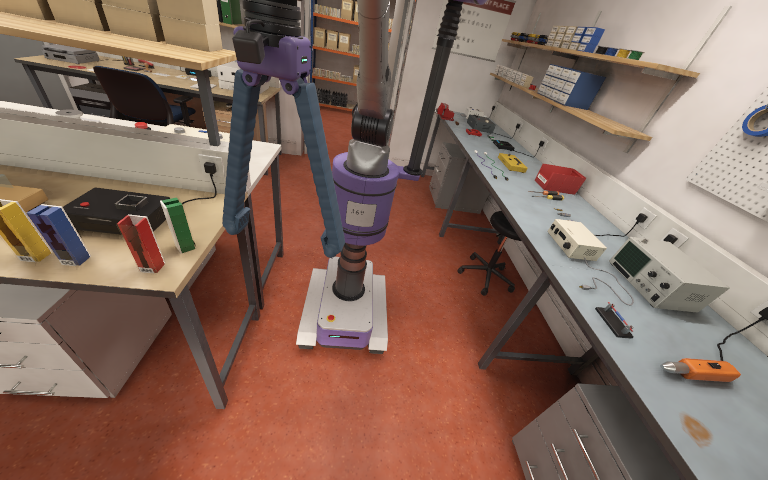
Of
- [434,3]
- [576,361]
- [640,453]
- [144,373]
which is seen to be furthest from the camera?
[434,3]

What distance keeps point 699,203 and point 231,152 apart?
6.105 ft

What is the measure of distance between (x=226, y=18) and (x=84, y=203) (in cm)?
254.6

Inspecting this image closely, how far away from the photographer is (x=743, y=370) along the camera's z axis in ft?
3.04

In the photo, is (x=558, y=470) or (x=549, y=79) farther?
(x=549, y=79)

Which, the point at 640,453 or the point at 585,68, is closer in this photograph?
the point at 640,453

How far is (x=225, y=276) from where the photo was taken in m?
1.93

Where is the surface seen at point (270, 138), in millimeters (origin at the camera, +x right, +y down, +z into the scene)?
(-1397, -1250, 3504)

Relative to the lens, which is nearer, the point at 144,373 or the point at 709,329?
the point at 709,329

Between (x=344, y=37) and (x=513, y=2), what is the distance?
303.0cm

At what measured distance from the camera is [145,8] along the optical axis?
897 mm

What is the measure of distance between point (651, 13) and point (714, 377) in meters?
1.93

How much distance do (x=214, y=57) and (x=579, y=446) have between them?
183.2 centimetres

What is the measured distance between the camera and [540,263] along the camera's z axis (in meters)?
1.24

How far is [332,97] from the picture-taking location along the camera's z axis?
5392 millimetres

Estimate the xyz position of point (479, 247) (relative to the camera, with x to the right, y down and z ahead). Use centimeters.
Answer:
(91.4, 7.2, 272.5)

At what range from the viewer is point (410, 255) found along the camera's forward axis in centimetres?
244.8

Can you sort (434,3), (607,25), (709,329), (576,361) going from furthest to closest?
(434,3) → (607,25) → (576,361) → (709,329)

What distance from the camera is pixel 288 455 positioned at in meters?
1.23

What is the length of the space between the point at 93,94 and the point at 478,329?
3939 millimetres

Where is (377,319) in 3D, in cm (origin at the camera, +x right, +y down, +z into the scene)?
(-3.9, 47.7, 170.8)

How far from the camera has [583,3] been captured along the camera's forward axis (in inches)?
84.51

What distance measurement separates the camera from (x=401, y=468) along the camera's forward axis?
4.141ft
